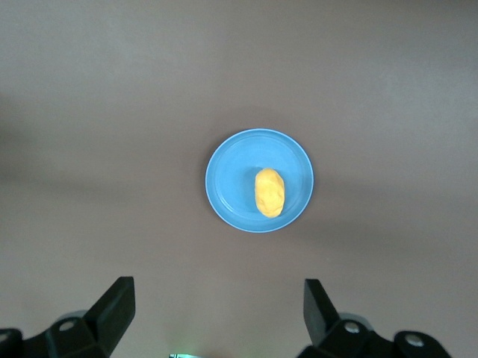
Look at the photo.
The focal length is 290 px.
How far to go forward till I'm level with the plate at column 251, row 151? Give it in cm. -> 37.5 centimetres ahead.
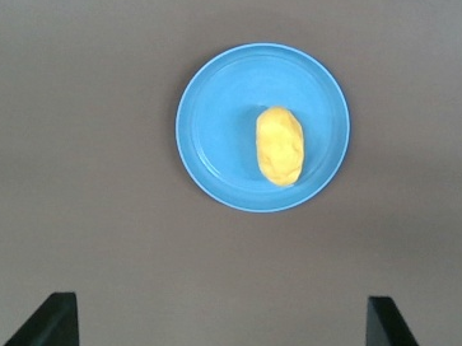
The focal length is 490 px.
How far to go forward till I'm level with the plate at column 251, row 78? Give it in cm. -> 41.0 centimetres ahead.
